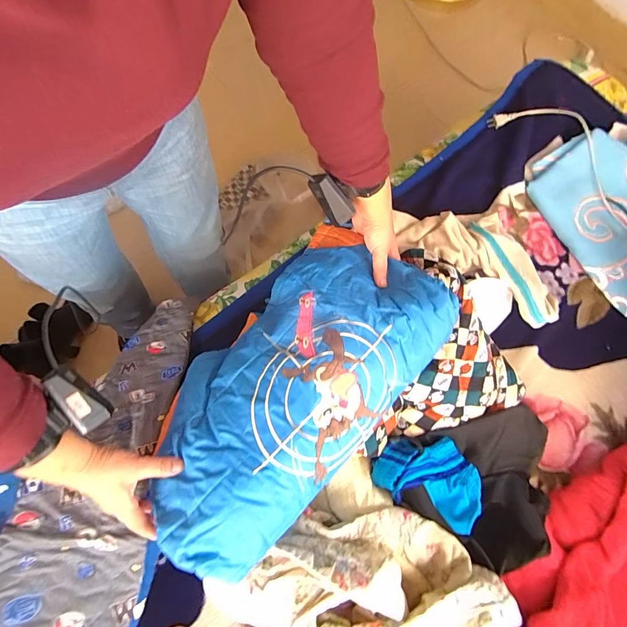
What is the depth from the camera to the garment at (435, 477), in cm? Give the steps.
Edges: (372, 482), (481, 482)
Physical size across the line of sight ≈ 16.4 cm
Size in the image = 481 − 372 = 109 px
Focal length ≈ 350 px
Distance = focal length × physical size / size in the image = 350 × 16.4 / 109 = 52.7 cm
